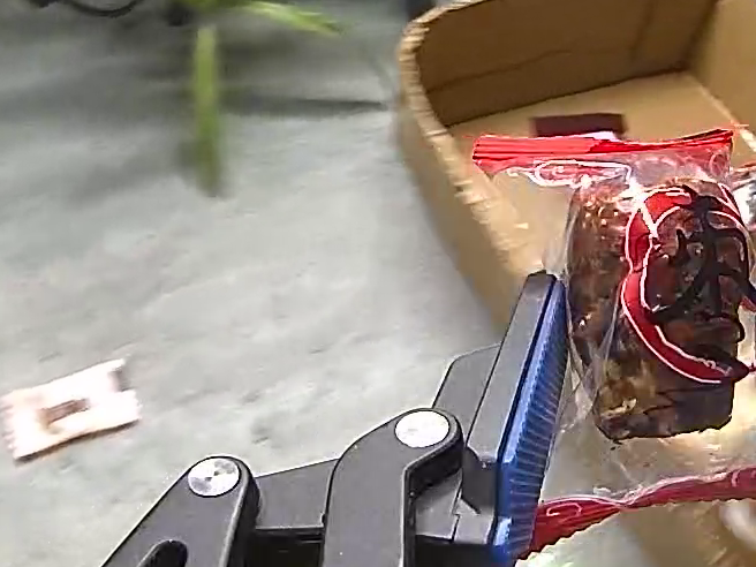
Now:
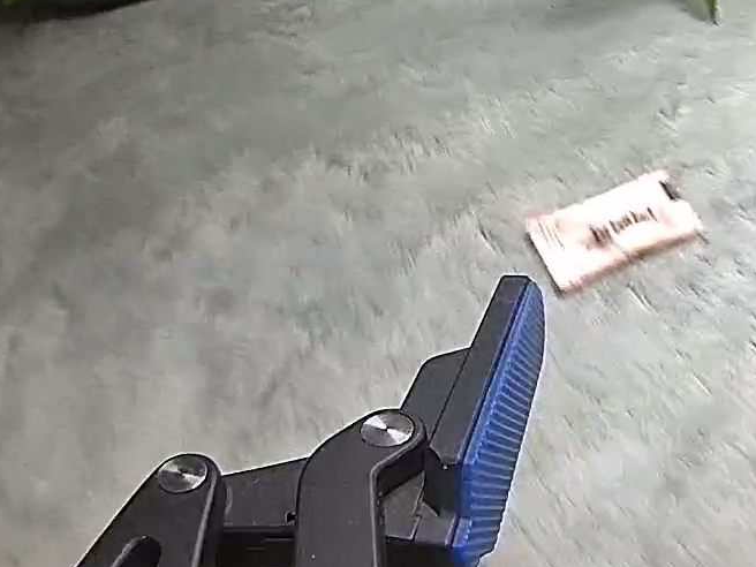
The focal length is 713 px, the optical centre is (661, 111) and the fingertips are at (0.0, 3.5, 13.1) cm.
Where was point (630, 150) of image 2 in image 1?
[103, 335]
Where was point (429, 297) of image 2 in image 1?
out of view
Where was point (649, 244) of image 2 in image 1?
[86, 431]
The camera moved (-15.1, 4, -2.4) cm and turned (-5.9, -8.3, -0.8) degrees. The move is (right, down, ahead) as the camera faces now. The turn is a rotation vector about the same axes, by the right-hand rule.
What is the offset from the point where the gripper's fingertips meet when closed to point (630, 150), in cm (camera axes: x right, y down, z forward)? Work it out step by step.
In image 1: (103, 335)
Lens distortion: too large to triangulate
Depth ≈ 23.0 cm
Right of the camera = (x − centre x) × depth / focal length = (630 − 661) × 23.0 / 713 = -1.0 cm
Down from the camera = (y − centre y) × depth / focal length = (150 − 111) × 23.0 / 713 = 1.3 cm
From the fingertips = (right, down, depth) − fingertips = (-1.0, 1.3, 23.0) − (0.0, 3.5, 13.1) = (-1.0, -2.2, 9.9) cm
If I closed now, would that point be between the fingertips? no
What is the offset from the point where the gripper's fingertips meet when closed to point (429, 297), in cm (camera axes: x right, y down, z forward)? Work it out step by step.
In image 1: out of view, so can't triangulate
Depth ≈ 18.2 cm
Right of the camera ≈ -6.3 cm
Down from the camera ≈ 5.1 cm
From the fingertips = (right, down, depth) − fingertips = (-6.3, 5.1, 18.2) − (0.0, 3.5, 13.1) = (-6.3, 1.6, 5.1) cm
If I closed now, would that point be between the fingertips? no
